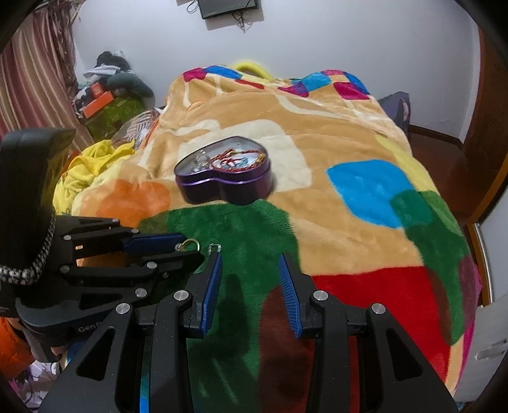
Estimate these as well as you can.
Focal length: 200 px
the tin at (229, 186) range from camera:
17 centimetres.
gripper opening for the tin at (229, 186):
9 centimetres.
